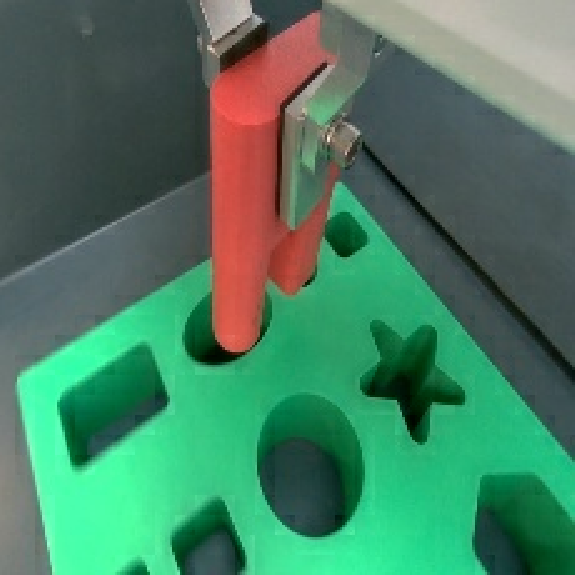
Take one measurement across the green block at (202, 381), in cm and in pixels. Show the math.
Actual size ≈ 26.4 cm
Opposite edges: (21, 381), (503, 381)
Apparent size = 503 − 21 = 482 px
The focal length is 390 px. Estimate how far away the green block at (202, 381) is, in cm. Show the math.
Distance from the camera = focal length × actual size ÷ apparent size = 390 × 26.4 ÷ 482 = 21.4 cm
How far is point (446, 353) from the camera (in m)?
0.221
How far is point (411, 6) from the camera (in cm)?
7.1
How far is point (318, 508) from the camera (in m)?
0.224
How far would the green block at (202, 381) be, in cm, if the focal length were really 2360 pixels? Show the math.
Distance from the camera = focal length × actual size ÷ apparent size = 2360 × 26.4 ÷ 482 = 129.3 cm
